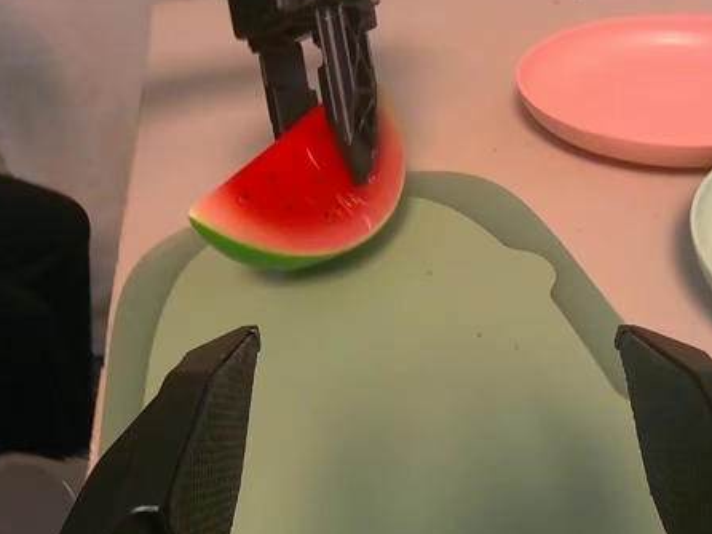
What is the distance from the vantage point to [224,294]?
0.296m

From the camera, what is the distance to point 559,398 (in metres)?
0.219

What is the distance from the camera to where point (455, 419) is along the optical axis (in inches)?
8.66

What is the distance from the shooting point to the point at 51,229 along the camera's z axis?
2.566ft

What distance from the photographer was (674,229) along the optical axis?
0.966 feet

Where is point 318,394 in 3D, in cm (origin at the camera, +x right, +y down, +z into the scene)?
(-1.4, 4.8, 23.8)

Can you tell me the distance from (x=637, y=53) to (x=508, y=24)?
0.418 feet

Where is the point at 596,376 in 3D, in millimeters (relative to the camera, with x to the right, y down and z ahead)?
(88, 40, 224)

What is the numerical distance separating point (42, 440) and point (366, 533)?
530 millimetres

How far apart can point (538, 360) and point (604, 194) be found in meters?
0.132

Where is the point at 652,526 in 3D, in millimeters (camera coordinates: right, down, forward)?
(89, 78, 179)

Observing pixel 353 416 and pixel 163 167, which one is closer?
pixel 353 416

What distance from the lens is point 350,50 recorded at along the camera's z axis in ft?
0.990

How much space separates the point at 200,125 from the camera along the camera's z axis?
1.514ft

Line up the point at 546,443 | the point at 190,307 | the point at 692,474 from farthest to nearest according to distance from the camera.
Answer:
the point at 190,307 > the point at 546,443 > the point at 692,474

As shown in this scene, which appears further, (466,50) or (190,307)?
(466,50)

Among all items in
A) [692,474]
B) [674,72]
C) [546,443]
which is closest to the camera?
[692,474]

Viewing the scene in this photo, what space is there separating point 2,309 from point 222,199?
15.29 inches

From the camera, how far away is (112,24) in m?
1.073

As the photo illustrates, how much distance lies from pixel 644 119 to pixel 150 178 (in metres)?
0.308

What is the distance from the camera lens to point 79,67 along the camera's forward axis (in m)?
1.123

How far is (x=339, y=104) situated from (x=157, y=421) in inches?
8.94

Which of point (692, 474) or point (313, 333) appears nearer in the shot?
point (692, 474)
